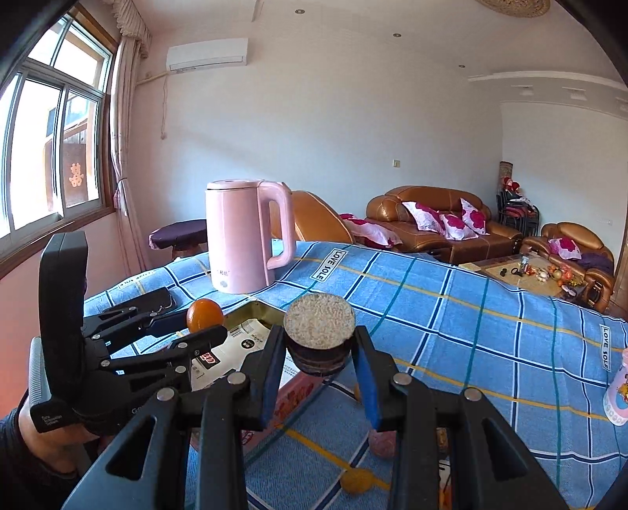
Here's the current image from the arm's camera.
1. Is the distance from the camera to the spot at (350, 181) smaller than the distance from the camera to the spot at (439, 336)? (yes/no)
No.
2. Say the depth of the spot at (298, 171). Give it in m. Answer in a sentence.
I'd estimate 2.28 meters.
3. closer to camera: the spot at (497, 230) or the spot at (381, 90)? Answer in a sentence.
The spot at (381, 90) is nearer.
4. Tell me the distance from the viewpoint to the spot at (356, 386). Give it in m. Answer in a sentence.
The depth is 0.25 meters.
